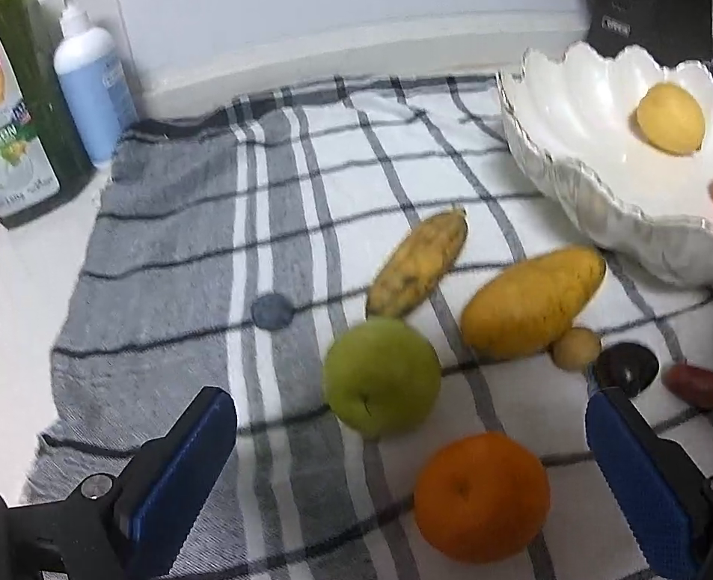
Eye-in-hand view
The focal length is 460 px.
(1) Checking: how far is the surface at (532, 206) from my camera right now? In inches, please.
Solution: Its depth is about 11.3 in.
(2) What is the distance between the camera and the surface at (306, 249)? In inches, please.
Solution: Close to 11.1 in.
(3) How far off is the surface at (334, 548) from the surface at (414, 543)? In inches, please.
Solution: Straight line: 1.2 in.
(4) Which would the camera see as farther away: the surface at (103, 305) or the surface at (334, 548)?
Solution: The surface at (103, 305), it's more distant.
(5) depth of the surface at (368, 176) relative to the surface at (414, 543), how much more
In inches, please.
Solution: About 6.7 in further away.
(6) If I'm looking through this camera, how far away is the surface at (358, 294)? In inches, please.
Solution: Depth: 9.9 in.
(7) What distance separates the surface at (103, 305) from the surface at (532, 206)? In inches, please.
Solution: Somewhere around 11.2 in.
(8) What is the distance between the surface at (358, 294) and the surface at (368, 176), measured point to point? In inches, please.
Solution: About 4.6 in, straight-line.
